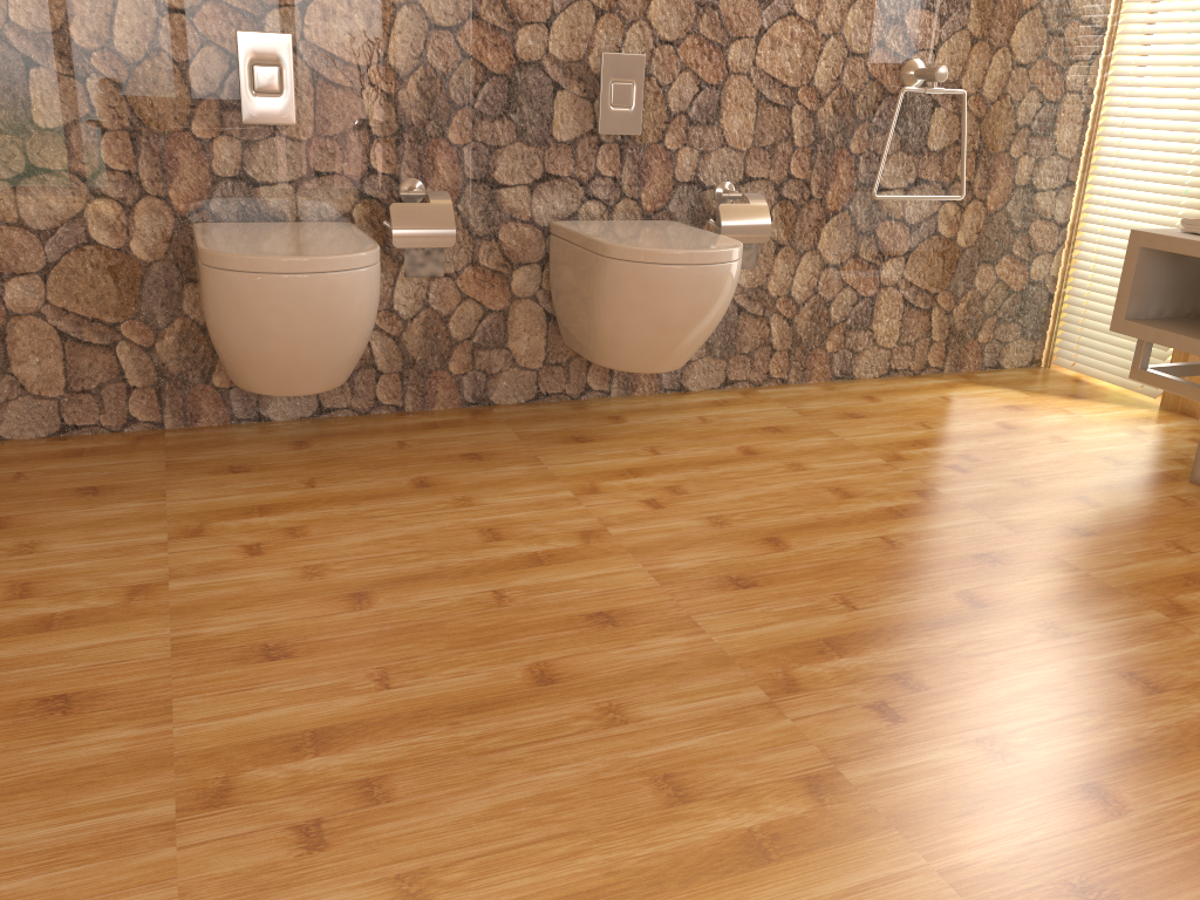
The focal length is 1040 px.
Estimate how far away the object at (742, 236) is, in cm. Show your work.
Opposite edges: (742, 223), (742, 269)
True span ≈ 12.8 cm
Span in the image = 269 − 223 = 46 px
Distance = focal length × true span ÷ span in the image = 1040 × 12.8 ÷ 46 = 289.4 cm
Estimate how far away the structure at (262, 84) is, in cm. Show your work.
Opposite edges: (264, 32), (268, 124)
True span ≈ 21.0 cm
Span in the image = √((268 − 264)² + (124 − 32)²) = 92 px
Distance = focal length × true span ÷ span in the image = 1040 × 21.0 ÷ 92 = 237.4 cm
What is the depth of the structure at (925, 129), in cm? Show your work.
Opposite edges: (918, 58), (914, 200)
True span ≈ 40.9 cm
Span in the image = √((918 − 914)² + (200 − 58)²) = 142 px
Distance = focal length × true span ÷ span in the image = 1040 × 40.9 ÷ 142 = 299.5 cm
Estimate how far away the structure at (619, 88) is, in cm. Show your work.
Opposite edges: (623, 53), (619, 135)
True span ≈ 21.2 cm
Span in the image = √((623 − 619)² + (135 − 53)²) = 82 px
Distance = focal length × true span ÷ span in the image = 1040 × 21.2 ÷ 82 = 268.9 cm
